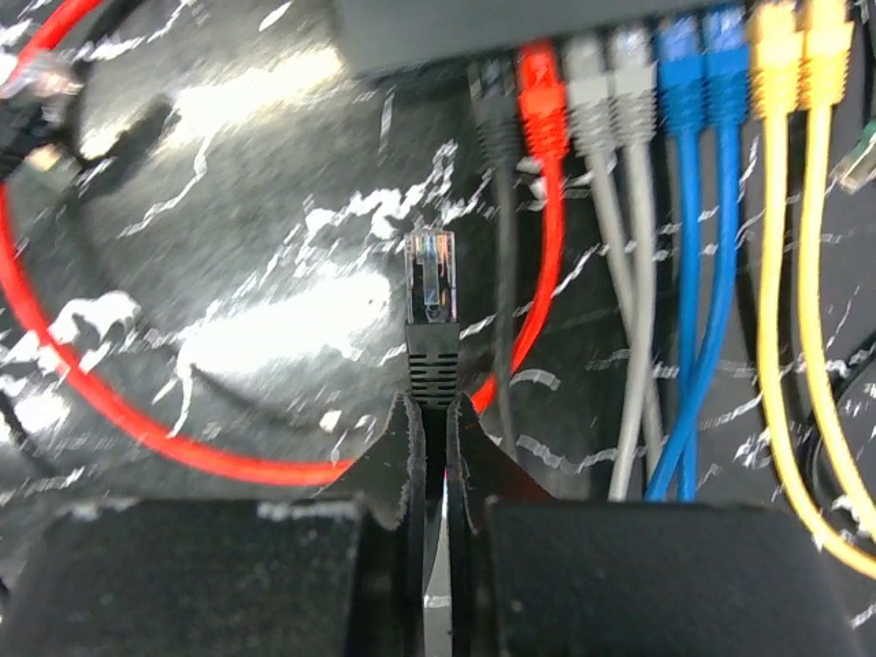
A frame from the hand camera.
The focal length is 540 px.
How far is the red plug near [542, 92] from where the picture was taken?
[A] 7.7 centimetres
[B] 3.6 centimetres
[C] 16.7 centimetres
[C] 16.7 centimetres

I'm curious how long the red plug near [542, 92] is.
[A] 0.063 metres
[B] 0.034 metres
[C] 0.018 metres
[B] 0.034 metres

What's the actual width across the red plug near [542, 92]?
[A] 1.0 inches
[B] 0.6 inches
[B] 0.6 inches

